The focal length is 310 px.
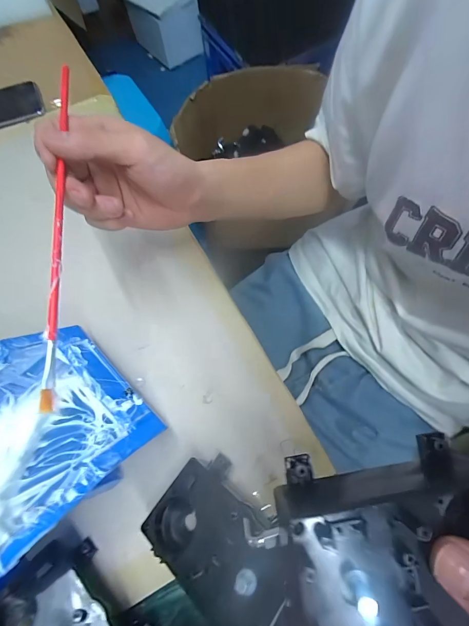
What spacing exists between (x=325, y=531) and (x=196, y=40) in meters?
2.22

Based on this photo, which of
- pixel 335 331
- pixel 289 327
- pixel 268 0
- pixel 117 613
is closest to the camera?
pixel 117 613

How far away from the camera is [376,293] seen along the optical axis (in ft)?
1.26

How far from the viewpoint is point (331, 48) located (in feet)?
3.35

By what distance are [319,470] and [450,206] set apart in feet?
0.73

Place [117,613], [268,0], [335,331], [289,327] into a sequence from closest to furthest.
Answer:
[117,613]
[335,331]
[289,327]
[268,0]

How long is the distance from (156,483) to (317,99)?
108.9 centimetres

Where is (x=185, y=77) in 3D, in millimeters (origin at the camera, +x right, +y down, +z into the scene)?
(-288, -1384, 1796)

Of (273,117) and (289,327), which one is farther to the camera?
(273,117)

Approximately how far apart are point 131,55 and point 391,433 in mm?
2211

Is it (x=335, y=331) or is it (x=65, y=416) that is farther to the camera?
(x=335, y=331)

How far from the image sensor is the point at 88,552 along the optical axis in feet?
0.76

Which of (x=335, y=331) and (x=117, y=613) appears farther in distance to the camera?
(x=335, y=331)

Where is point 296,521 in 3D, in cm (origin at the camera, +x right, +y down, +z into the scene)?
(2.5, 8.5, 12.4)

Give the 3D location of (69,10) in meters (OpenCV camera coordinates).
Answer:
(-0.895, -1.636, 1.652)

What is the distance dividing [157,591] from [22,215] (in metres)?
0.52

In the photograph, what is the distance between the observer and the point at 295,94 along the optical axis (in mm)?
923

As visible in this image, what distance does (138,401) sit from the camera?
0.25 m

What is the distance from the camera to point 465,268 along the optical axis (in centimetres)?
23.4

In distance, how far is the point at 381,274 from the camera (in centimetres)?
37.4

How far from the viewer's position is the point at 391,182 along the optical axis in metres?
0.26

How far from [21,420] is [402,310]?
393 mm

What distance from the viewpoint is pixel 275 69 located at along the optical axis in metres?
0.88
